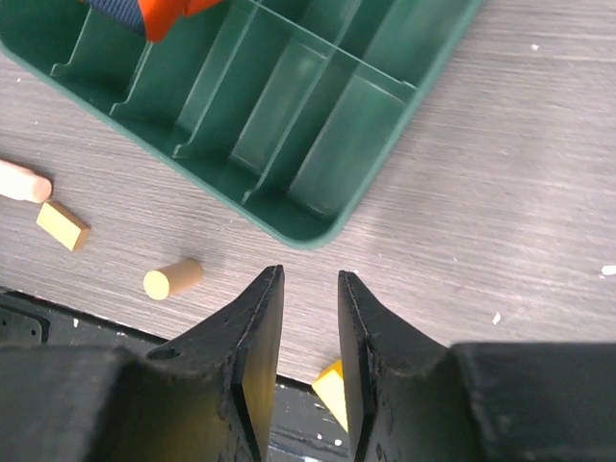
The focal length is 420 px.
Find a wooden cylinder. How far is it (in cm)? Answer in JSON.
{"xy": [170, 279], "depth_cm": 33.3}
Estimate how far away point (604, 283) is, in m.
0.289
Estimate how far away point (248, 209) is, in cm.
26.7
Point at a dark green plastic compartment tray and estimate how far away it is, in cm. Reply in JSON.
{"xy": [269, 100], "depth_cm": 33.8}
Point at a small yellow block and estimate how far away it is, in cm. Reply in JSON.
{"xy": [57, 220], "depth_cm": 39.8}
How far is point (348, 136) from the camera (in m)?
0.323
